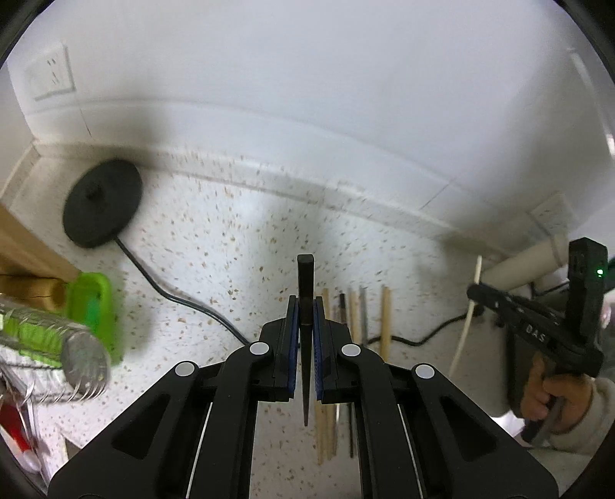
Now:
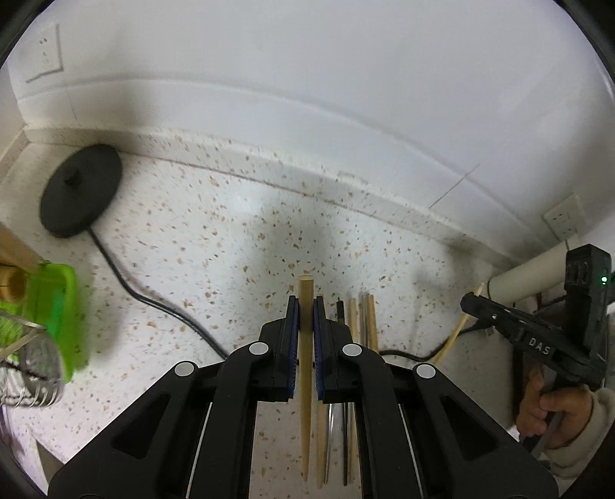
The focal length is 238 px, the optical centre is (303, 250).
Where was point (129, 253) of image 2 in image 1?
[157, 259]
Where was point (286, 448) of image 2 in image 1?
[299, 422]
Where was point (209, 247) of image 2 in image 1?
[229, 251]
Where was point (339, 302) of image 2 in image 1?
[341, 295]
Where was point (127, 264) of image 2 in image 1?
[156, 269]
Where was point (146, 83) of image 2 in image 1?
[160, 107]
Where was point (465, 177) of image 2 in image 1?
[451, 183]
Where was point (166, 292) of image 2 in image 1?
[193, 292]
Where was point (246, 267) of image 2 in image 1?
[261, 268]
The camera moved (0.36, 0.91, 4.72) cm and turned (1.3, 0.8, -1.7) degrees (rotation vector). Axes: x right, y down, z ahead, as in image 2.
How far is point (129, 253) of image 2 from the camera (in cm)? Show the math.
Match in image 1: (157, 259)
Lens distortion: too large to triangulate
Depth by eye: about 22.1 cm
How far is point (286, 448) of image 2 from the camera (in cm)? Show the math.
Match in image 1: (299, 422)
Lens distortion: too large to triangulate
Depth by eye: about 18.5 cm
